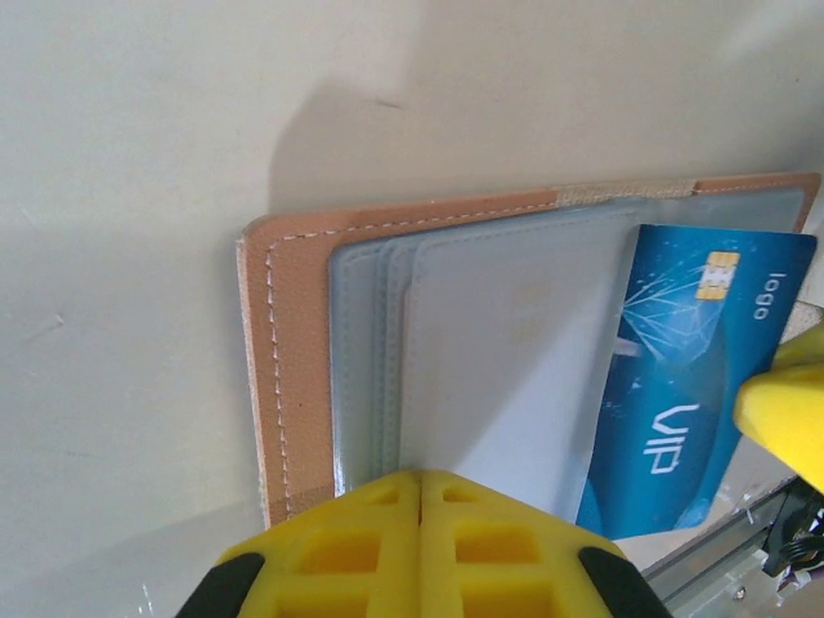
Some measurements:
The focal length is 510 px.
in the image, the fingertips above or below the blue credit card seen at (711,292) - Below.
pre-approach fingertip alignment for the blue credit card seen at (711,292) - 6 cm right, then 3 cm up.
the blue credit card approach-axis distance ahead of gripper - 3 cm.
